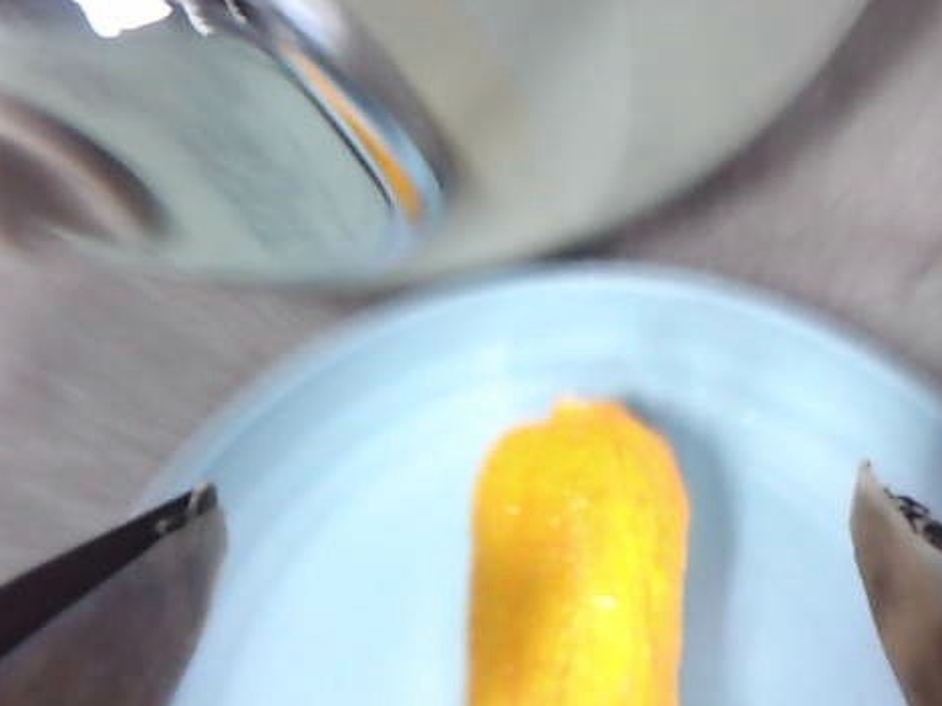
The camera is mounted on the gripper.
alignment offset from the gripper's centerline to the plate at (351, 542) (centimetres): left: 4; down: 4
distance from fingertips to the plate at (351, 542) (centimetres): 8
